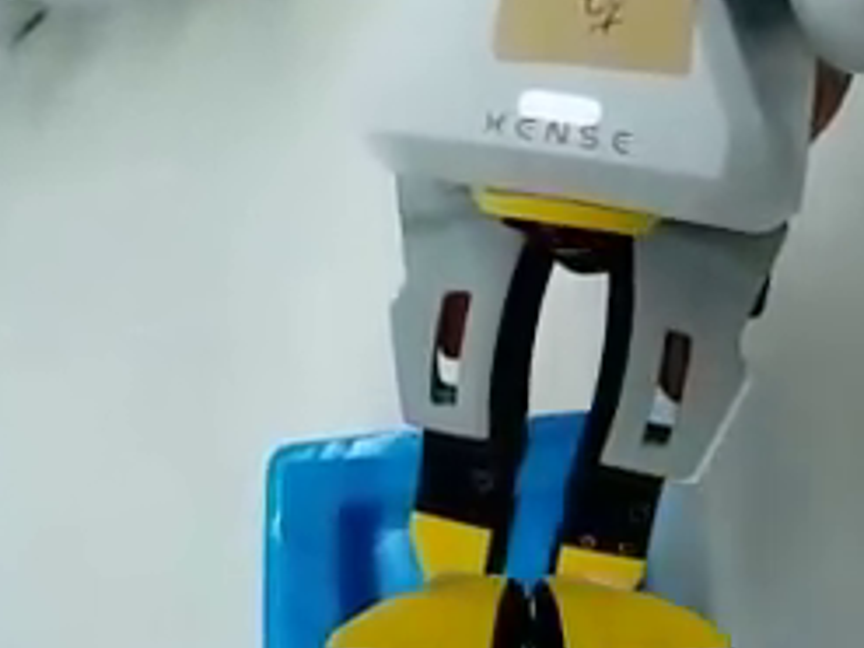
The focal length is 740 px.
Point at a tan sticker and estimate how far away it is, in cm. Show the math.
Pixel: (571, 12)
Opposite edges: (496, 4), (695, 22)
Span in pixels = √((695 − 496)² + (22 − 4)²) = 200 px
True span ≈ 2.6 cm
Depth = focal length × true span / span in pixels = 740 × 2.6 / 200 = 9.6 cm
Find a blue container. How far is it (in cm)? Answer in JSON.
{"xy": [341, 495], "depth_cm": 26.4}
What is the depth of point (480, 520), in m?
0.167
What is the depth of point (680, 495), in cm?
26.4
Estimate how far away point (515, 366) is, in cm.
17.3
